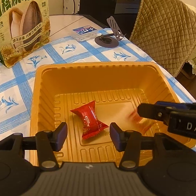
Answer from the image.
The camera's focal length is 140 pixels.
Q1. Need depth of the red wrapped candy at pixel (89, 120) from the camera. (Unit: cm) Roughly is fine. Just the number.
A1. 23

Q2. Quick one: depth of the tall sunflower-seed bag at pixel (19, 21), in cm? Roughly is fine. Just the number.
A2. 27

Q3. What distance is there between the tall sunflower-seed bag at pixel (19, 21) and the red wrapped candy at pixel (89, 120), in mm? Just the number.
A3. 304

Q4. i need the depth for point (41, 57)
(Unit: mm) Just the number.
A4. 367

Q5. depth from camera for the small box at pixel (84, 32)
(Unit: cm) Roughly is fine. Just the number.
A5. 43

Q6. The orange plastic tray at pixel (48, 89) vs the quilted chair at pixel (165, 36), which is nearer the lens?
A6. orange plastic tray

